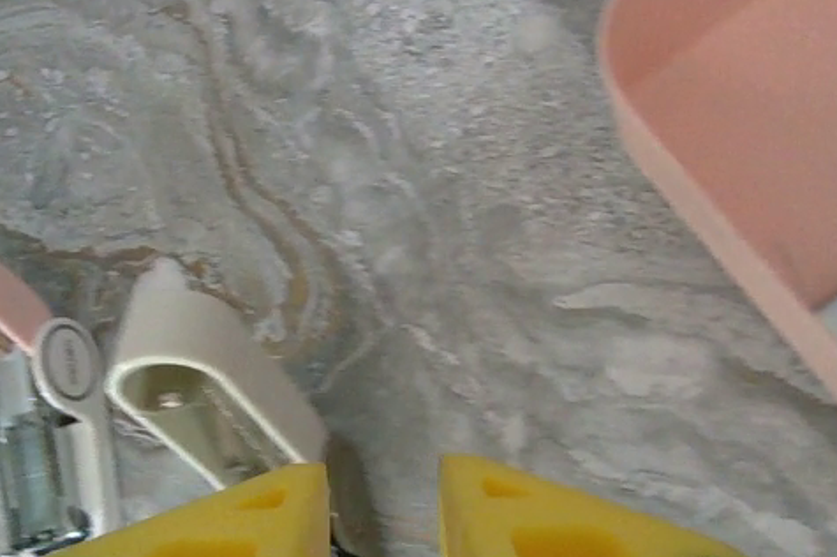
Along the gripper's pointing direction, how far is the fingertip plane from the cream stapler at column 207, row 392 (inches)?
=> 1.3 inches
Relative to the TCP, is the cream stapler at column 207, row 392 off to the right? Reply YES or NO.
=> NO
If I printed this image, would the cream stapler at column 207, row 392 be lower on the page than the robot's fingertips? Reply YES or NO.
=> NO
